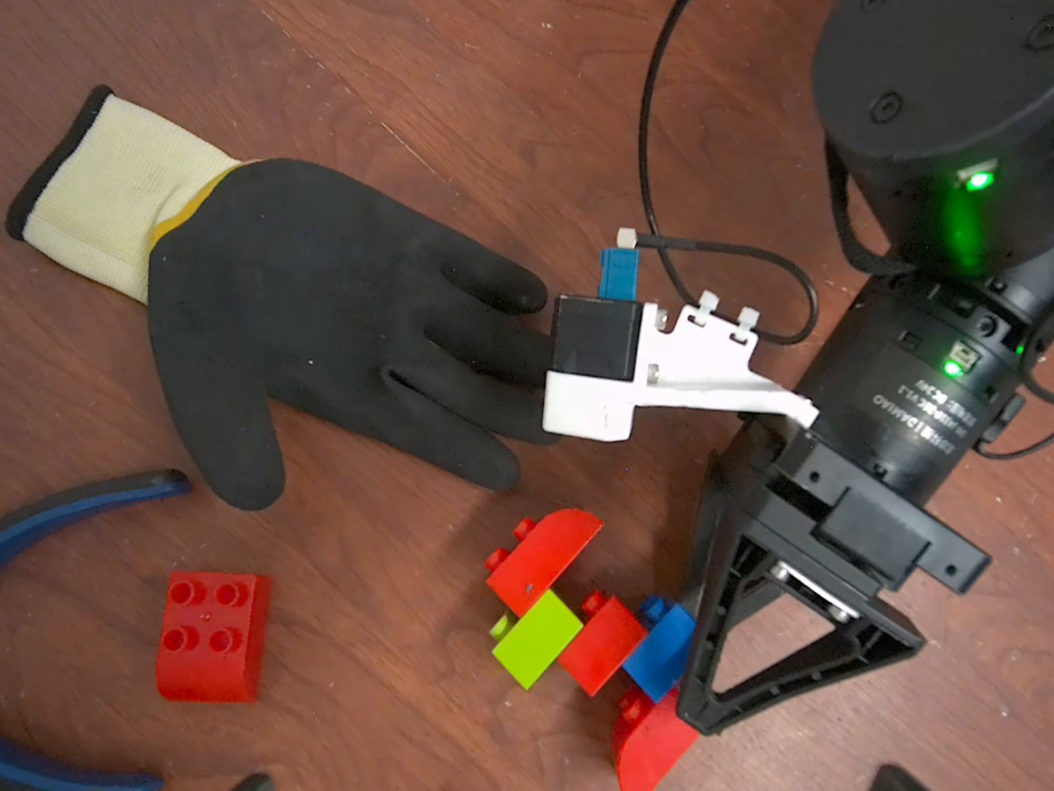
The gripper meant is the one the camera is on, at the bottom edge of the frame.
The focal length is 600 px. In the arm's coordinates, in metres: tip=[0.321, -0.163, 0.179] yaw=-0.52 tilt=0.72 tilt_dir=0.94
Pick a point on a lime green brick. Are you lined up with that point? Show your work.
Lime green brick: pixel (530, 646)
Going straight down, the gripper lands at: (546, 678)
Error right in the picture: about -0.006 m
Error up in the picture: about 0.011 m
Picture right, in the arm's axes = (cos(yaw), sin(yaw)) = (cos(-0.52), sin(-0.52)) = (0.868, -0.497)
Picture up, in the arm's axes = (-sin(yaw), cos(yaw)) = (0.497, 0.868)
Move = error right * picture right + error up * picture up = -0.006 * (0.868, -0.497) + 0.011 * (0.497, 0.868) = (0.000, 0.013) m
Target = tip + move = (0.321, -0.163) + (0.000, 0.013) = (0.321, -0.150) m
Distance to move = sqrt(0.000^2 + 0.013^2) = 0.013 m
Lined up (within 0.02 m)? 0.013 < 0.02, so yes
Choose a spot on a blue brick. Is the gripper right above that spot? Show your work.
Blue brick: pixel (654, 665)
Going straight down, the gripper lands at: (546, 678)
Error right in the picture: about 0.041 m
Error up in the picture: about 0.004 m
Picture right, in the arm's axes = (cos(yaw), sin(yaw)) = (cos(-0.52), sin(-0.52)) = (0.868, -0.497)
Picture up, in the arm's axes = (-sin(yaw), cos(yaw)) = (0.497, 0.868)
Move = error right * picture right + error up * picture up = 0.041 * (0.868, -0.497) + 0.004 * (0.497, 0.868) = (0.038, -0.017) m
Target = tip + move = (0.321, -0.163) + (0.038, -0.017) = (0.359, -0.180) m
Distance to move = sqrt(0.038^2 + (-0.017)^2) = 0.042 m
Lined up (within 0.02 m)? 0.042 >= 0.02, so no
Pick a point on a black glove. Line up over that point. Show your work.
Black glove: pixel (322, 298)
Going straight down, the gripper lands at: (546, 678)
Error right in the picture: about -0.097 m
Error up in the picture: about 0.146 m
Picture right, in the arm's axes = (cos(yaw), sin(yaw)) = (cos(-0.52), sin(-0.52)) = (0.868, -0.497)
Picture up, in the arm's axes = (-sin(yaw), cos(yaw)) = (0.497, 0.868)
Move = error right * picture right + error up * picture up = -0.097 * (0.868, -0.497) + 0.146 * (0.497, 0.868) = (-0.012, 0.175) m
Target = tip + move = (0.321, -0.163) + (-0.012, 0.175) = (0.309, 0.012) m
Distance to move = sqrt((-0.012)^2 + 0.175^2) = 0.175 m
Lined up to begin with (within 0.02 m)? 0.175 >= 0.02, so no
